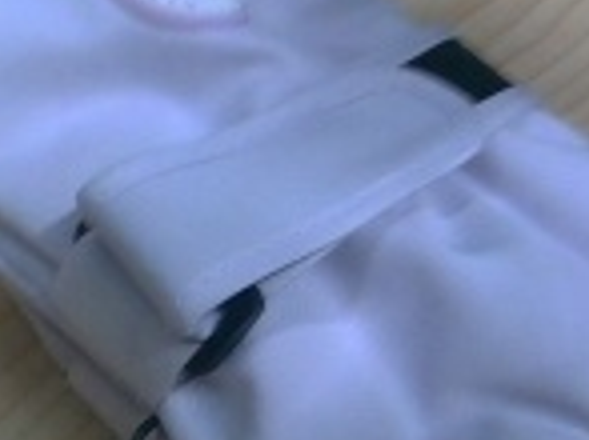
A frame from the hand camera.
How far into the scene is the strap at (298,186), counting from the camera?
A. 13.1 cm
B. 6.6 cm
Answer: A
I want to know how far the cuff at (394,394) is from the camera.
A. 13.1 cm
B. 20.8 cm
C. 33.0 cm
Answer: A
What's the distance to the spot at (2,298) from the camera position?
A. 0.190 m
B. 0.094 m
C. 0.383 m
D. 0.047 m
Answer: A
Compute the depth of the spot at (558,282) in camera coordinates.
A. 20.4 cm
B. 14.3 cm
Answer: B
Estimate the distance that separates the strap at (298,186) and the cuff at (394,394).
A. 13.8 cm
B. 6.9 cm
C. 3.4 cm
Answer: C
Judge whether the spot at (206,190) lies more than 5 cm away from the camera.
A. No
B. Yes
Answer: B
